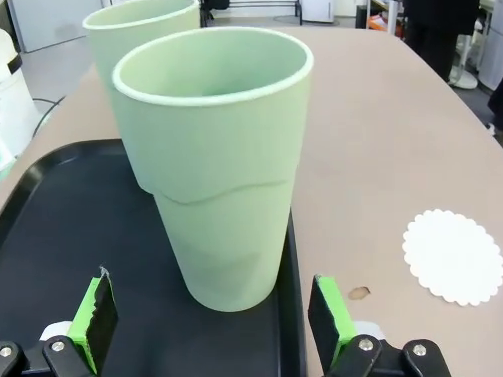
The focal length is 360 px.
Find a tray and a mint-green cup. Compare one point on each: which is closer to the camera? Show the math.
Tray: pixel (76, 215), depth ≈ 31.4 cm
Mint-green cup: pixel (214, 98), depth ≈ 11.7 cm
Compare the depths: 11.7 < 31.4
Closer to the camera: mint-green cup
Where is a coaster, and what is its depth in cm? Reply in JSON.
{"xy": [454, 258], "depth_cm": 23.4}
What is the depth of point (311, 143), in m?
0.363
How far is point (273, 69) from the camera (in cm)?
17.0
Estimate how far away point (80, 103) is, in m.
0.489
